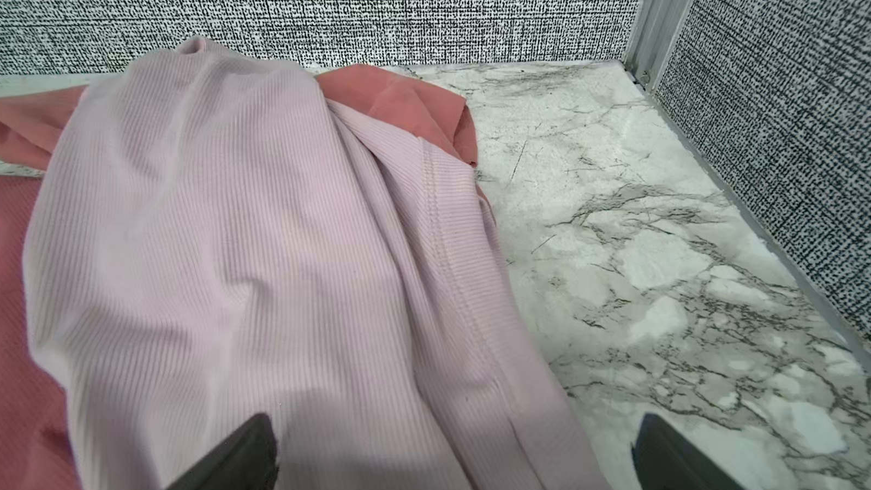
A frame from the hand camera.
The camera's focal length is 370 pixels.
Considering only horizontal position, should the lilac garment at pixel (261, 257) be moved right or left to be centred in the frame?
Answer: Right.
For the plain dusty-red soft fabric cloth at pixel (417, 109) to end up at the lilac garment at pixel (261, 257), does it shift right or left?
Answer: Left.
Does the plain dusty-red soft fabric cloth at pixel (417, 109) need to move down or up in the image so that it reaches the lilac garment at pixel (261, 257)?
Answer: Down.
